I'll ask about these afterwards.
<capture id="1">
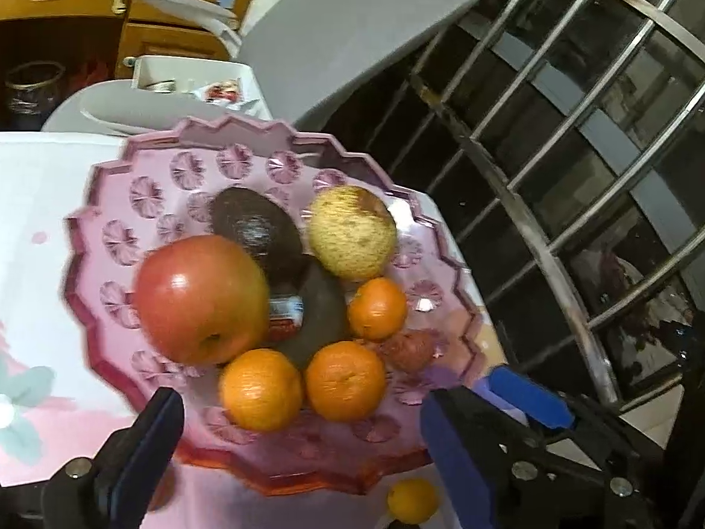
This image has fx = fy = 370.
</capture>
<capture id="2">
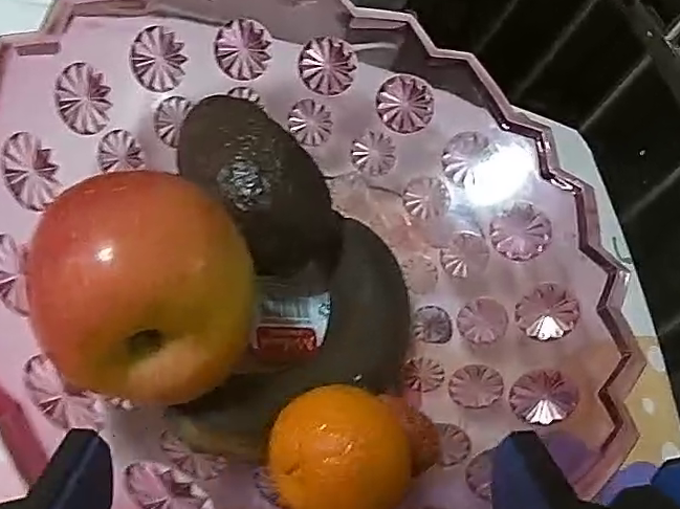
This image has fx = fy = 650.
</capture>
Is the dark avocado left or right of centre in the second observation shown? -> Left
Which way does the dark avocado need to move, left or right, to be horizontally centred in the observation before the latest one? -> Right
